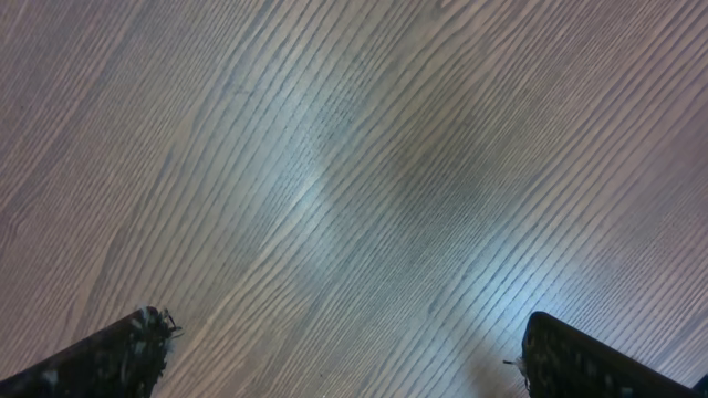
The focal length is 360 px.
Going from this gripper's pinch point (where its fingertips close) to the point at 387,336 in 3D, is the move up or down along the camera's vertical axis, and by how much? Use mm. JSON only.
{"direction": "down", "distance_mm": 104}

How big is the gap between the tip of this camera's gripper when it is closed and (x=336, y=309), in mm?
269

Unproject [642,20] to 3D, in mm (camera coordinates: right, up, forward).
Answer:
(248, 151, 302)

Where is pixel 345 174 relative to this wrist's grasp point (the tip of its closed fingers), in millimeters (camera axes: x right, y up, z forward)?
(-4, 56, 236)

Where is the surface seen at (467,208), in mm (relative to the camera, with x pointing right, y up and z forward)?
(108, -10, 333)

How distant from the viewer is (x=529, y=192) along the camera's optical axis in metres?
0.329

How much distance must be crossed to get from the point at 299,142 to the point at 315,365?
0.225 meters

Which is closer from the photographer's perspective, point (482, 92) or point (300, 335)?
point (482, 92)

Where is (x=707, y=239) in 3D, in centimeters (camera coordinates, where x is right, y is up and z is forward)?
(33.3, -3.9, 33.2)

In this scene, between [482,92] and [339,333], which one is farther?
[339,333]

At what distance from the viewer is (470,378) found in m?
0.362

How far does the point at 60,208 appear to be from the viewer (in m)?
0.343

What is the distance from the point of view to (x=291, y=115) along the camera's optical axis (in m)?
0.323

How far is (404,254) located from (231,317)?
18.3 centimetres

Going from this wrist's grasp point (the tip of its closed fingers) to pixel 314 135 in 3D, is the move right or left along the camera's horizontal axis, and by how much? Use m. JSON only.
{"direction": "left", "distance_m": 0.032}

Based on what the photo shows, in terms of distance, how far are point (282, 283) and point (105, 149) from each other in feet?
0.682

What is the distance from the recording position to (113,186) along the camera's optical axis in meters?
0.338

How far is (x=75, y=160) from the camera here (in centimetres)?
33.5

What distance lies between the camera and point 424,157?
32.6cm

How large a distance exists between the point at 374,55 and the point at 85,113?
26.9 centimetres

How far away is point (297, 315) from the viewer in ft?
1.166

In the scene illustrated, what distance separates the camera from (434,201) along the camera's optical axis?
33.3cm

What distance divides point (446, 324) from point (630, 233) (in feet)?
0.630

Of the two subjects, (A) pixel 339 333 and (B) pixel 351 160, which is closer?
(B) pixel 351 160

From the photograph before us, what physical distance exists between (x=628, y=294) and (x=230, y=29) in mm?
446
